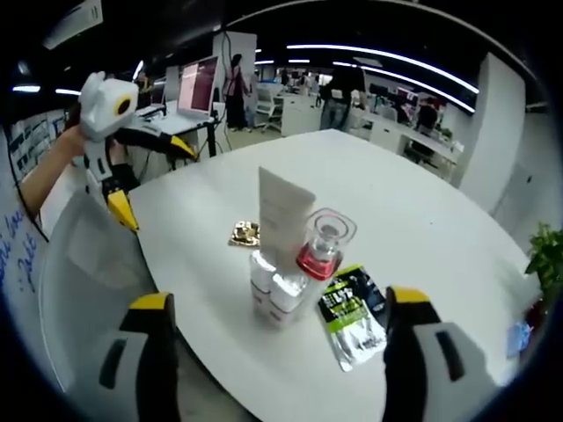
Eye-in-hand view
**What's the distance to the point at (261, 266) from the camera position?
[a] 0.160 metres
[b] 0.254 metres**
[a] 0.160 metres

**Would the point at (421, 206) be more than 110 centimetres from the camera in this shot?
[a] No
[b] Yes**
[a] No

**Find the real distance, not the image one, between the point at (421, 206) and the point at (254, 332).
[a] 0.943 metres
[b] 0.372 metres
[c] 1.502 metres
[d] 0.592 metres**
[d] 0.592 metres

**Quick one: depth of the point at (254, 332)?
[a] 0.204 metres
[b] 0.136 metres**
[a] 0.204 metres

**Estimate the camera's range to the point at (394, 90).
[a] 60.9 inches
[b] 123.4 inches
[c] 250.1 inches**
[b] 123.4 inches

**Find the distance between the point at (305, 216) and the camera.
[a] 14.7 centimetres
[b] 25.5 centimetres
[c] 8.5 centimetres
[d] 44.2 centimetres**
[a] 14.7 centimetres

